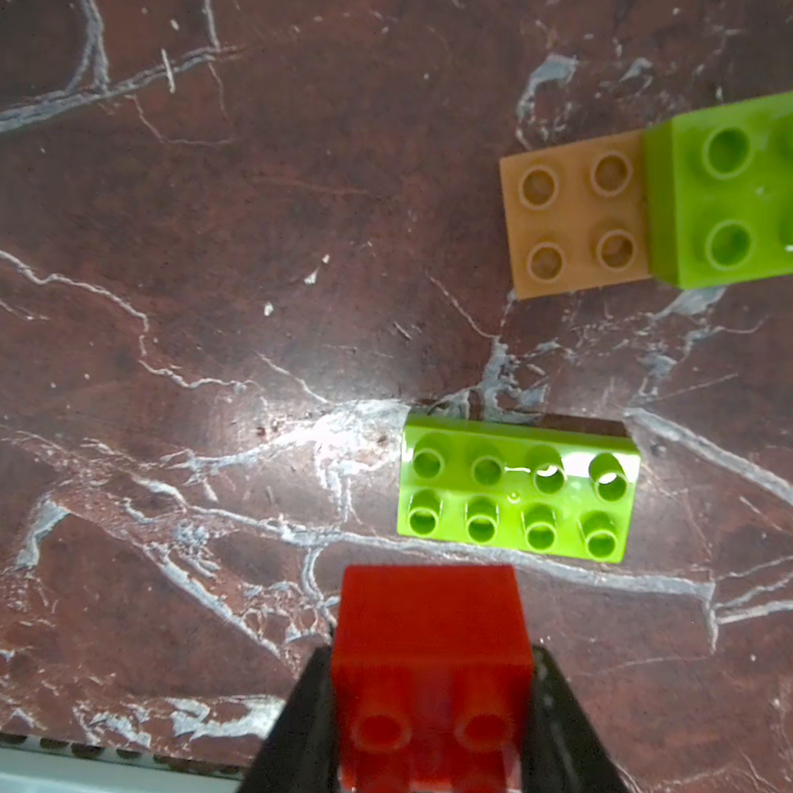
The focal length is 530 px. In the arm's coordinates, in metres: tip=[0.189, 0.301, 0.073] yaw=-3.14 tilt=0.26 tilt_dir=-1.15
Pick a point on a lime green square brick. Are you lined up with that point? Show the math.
Lime green square brick: at (495, 484)
Spot straight below the gripper: (430, 671)
Error right in the image ≈ 0.012 m
Error up in the image ≈ 0.012 m
Image right, in the arm's axes = (cos(yaw), sin(yaw)) = (cos(-3.14), sin(-3.14)) = (-1.000, -0.002)
Image up, in the arm's axes = (-sin(yaw), cos(yaw)) = (0.002, -1.000)
Move = error right × image right + error up × image up = 0.012 × (-1.000, -0.002) + 0.012 × (0.002, -1.000) = (-0.012, -0.012) m
New position = tip + move = (0.189, 0.301) + (-0.012, -0.012) = (0.177, 0.289) m
Length of the move = √((-0.012)² + (-0.012)²) = 0.017 m
Lined up (within 0.02 m)? 0.017 < 0.02, so yes
